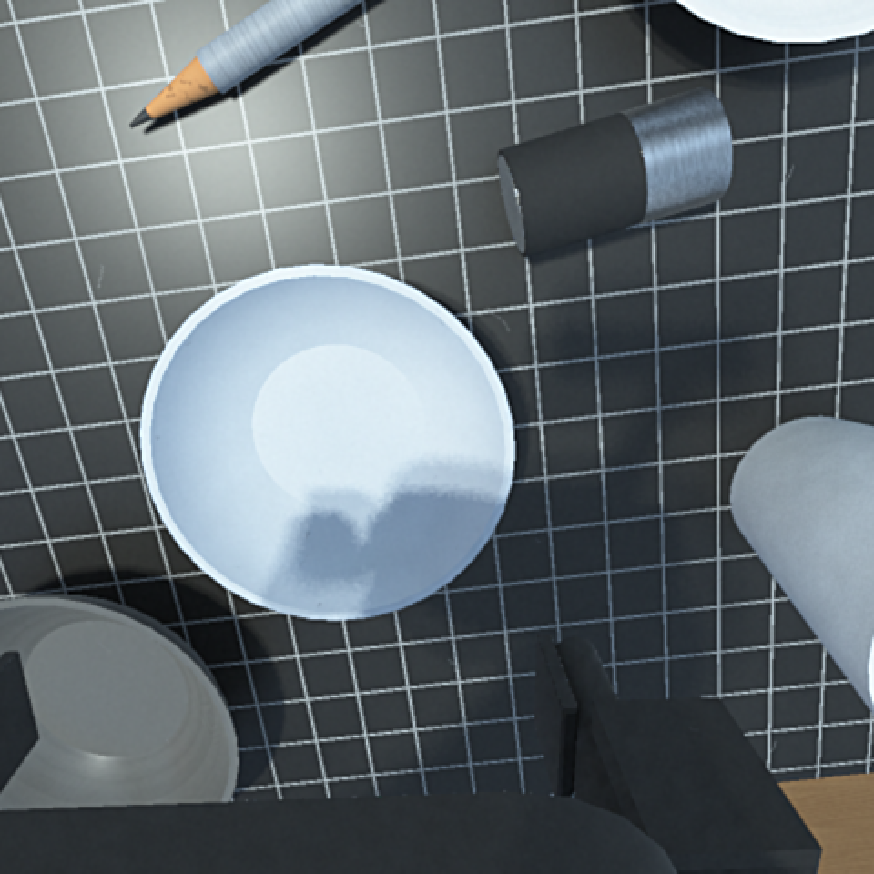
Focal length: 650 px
Which way is the bowl at pixel 93,701 from the hand, and how far along each of the hand's axes? No need to be exact.

To get to the bowl at pixel 93,701: 108mm left, 111mm down and 132mm forward.

How far away is the cup from the hand's fingertips? No need to be exact.

Distance is 143mm.

how far till the fingertips are even with the battery
No need to be exact.

Roughly 100mm.

Which is closest to the gripper fingers — the bowl at pixel 326,443 or the spot at pixel 55,122?

I'd say the bowl at pixel 326,443.

Estimate the gripper-frame move that brings the fingertips to the spot at pixel 4,343. No need to be exact.

Shift 120mm left, 38mm up and 138mm forward.

